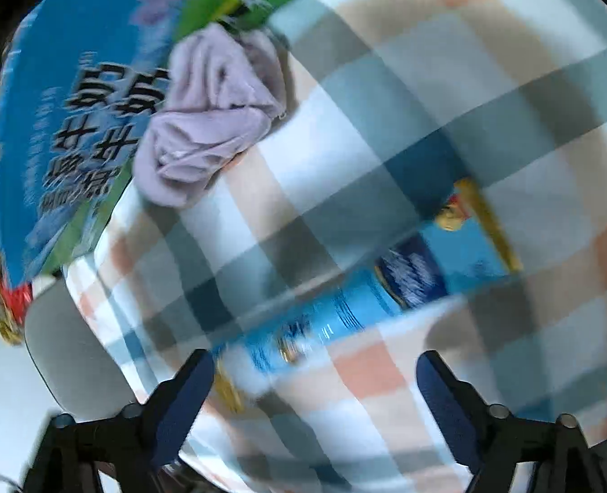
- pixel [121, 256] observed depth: 21.3 centimetres
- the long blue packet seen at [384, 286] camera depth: 9.8 centimetres
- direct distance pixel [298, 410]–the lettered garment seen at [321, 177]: lettered garment not found
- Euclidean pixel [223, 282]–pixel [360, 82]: 13.1 centimetres
